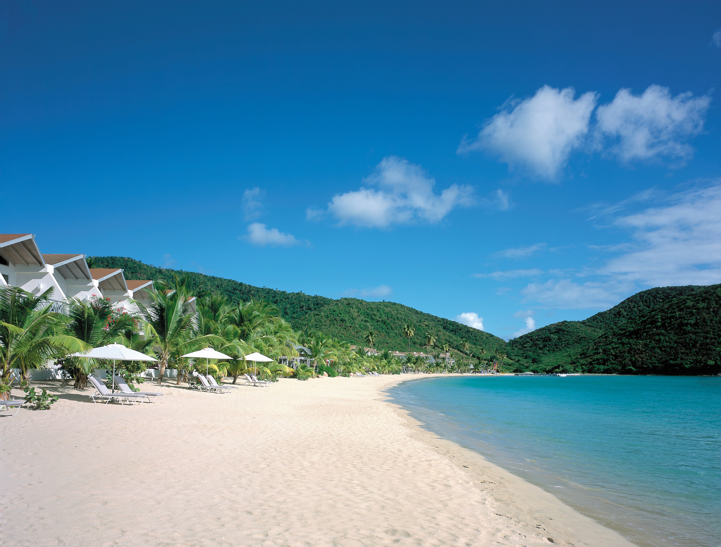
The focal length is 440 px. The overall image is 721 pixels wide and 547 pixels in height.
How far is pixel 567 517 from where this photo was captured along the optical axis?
6.16m

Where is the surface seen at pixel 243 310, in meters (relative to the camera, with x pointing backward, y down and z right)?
(-30.38, 2.54, -8.06)

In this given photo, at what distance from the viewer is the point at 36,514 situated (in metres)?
4.49

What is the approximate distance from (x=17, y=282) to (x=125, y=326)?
6.50 m

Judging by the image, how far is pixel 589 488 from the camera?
321 inches

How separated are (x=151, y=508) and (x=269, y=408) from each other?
10774 mm

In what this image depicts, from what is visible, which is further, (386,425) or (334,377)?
(334,377)

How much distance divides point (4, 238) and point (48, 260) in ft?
8.21

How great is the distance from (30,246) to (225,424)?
12956 mm

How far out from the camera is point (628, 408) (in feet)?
94.7

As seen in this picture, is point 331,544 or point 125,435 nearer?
point 331,544

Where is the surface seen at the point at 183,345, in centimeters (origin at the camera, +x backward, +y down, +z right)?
(-2067, 338, -828)

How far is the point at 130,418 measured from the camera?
35.7 feet

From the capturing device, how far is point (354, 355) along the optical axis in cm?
5644

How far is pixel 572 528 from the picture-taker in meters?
5.71

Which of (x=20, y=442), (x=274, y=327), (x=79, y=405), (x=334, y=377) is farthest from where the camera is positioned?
(x=334, y=377)

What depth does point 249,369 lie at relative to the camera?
90.6 ft

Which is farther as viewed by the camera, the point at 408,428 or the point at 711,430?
the point at 711,430

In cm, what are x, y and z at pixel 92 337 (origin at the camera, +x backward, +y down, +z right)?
(-1515, 219, -920)

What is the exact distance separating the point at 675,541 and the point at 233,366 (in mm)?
23045

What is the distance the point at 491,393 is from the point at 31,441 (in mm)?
38509

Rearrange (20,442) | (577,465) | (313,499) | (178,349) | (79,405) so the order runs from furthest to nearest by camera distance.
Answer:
1. (178,349)
2. (79,405)
3. (577,465)
4. (20,442)
5. (313,499)

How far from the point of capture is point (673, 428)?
18969 mm
